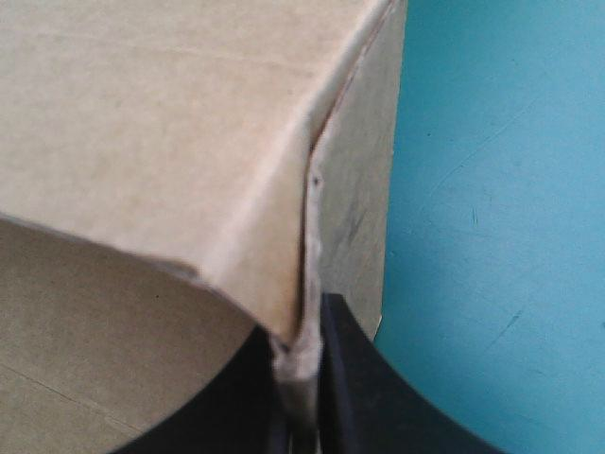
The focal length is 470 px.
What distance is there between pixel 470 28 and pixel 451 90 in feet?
0.137

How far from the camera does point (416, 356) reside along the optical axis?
238 mm

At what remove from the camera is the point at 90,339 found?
0.645 feet

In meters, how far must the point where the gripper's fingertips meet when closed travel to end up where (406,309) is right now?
0.137

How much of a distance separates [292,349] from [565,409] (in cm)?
18.9

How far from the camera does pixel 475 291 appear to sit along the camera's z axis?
0.238 metres

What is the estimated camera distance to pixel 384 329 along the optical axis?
0.811ft

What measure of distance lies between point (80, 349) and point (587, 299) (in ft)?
0.752

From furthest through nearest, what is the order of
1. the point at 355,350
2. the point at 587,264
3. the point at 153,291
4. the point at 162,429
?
the point at 587,264, the point at 153,291, the point at 355,350, the point at 162,429

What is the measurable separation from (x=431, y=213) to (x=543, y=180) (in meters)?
0.058

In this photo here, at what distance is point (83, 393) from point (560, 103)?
273 mm

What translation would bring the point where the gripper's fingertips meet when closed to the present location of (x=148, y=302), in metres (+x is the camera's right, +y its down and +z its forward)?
(-0.062, 0.006, 0.064)

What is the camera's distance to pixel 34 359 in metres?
0.207

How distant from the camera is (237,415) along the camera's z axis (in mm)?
68

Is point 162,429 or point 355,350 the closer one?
point 162,429

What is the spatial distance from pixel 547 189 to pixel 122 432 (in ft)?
0.763

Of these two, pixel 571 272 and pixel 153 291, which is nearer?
pixel 153 291

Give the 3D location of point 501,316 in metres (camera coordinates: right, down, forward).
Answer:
(0.098, 0.055, 0.231)

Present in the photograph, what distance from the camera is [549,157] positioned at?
0.247 meters

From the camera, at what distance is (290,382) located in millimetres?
79

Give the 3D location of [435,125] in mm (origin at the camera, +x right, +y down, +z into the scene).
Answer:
(78, -46, 272)

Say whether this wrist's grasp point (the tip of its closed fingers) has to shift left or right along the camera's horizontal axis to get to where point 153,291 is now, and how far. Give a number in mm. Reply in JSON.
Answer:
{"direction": "left", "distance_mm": 60}

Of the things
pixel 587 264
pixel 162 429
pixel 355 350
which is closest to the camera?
pixel 162 429

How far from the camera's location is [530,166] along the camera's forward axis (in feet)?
0.815

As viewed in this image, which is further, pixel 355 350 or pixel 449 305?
pixel 449 305

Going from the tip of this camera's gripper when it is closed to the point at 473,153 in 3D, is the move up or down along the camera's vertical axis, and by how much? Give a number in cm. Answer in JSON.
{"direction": "up", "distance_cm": 6.1}

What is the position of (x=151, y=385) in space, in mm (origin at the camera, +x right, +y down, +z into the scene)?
(-61, 74, 192)
